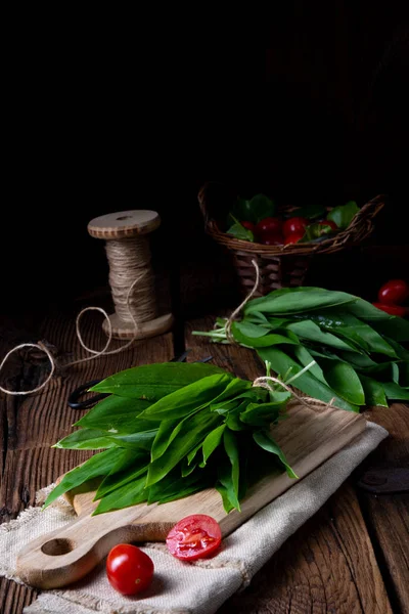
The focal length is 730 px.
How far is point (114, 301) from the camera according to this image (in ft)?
8.18

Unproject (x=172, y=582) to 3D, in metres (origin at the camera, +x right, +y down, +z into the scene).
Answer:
(-0.05, 0.43, 1.13)

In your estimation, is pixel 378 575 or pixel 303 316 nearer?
pixel 378 575

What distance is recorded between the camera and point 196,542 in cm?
118

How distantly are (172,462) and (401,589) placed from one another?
44 centimetres

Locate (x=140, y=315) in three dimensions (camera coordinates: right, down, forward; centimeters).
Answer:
(-21, 3, 236)

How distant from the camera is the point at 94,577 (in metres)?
1.15

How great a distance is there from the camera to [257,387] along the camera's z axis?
1540 millimetres

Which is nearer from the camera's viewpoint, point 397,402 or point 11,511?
point 11,511

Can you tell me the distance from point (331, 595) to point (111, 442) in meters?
0.51

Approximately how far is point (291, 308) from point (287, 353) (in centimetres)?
14

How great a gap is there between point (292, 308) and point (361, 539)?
0.86 metres

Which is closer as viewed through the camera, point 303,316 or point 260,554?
point 260,554

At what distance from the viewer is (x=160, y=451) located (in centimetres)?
132

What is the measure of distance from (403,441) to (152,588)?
0.73 meters

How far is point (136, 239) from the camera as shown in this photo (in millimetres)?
2268

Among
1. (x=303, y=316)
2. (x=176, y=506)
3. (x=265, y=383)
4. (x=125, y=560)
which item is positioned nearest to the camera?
(x=125, y=560)

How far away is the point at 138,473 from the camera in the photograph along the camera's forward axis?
1.36 m

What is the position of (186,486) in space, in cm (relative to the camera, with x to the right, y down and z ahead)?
(-3, 33, 134)

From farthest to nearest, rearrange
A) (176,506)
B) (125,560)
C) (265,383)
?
(265,383)
(176,506)
(125,560)

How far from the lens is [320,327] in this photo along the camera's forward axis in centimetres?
198

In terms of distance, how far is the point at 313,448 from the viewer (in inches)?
58.2

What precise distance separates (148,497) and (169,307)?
4.29ft
